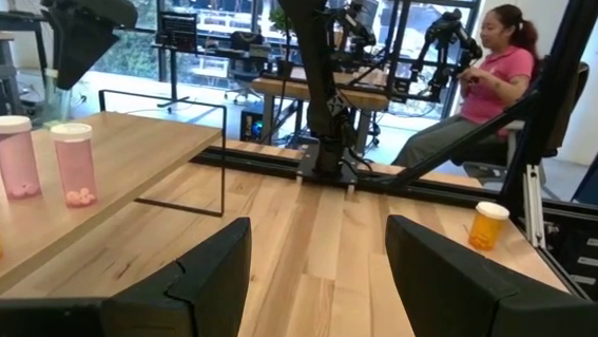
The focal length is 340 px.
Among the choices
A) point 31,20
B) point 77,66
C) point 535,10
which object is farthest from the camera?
point 535,10

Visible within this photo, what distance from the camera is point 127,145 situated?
0.393 metres

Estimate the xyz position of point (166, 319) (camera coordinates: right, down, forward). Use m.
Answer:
(-0.019, 0.022, 0.049)

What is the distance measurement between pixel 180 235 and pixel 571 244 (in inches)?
28.65

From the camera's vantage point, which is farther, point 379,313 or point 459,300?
point 379,313

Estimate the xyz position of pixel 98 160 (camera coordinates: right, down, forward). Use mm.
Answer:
(-208, -9, 346)

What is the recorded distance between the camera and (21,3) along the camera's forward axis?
326.1cm

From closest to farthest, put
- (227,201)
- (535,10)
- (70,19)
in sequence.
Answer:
(70,19) < (227,201) < (535,10)

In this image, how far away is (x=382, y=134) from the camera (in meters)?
3.758

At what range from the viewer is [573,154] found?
3.568m

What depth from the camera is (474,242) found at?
56.3cm

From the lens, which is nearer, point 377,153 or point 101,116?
point 101,116

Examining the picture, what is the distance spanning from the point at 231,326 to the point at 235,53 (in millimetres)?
3888

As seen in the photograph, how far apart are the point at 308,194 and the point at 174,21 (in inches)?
154.25

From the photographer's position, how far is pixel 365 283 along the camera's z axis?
443 mm

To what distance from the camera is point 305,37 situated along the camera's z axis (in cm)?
56.8

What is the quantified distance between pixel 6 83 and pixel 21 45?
0.752m

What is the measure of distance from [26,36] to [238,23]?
7.166 ft

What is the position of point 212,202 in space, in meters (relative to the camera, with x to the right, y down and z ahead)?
(-0.153, 0.059, 0.597)

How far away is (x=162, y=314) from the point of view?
48mm

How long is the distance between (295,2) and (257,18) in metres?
3.672

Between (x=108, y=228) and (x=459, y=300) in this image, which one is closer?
(x=459, y=300)

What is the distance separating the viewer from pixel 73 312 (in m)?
0.034
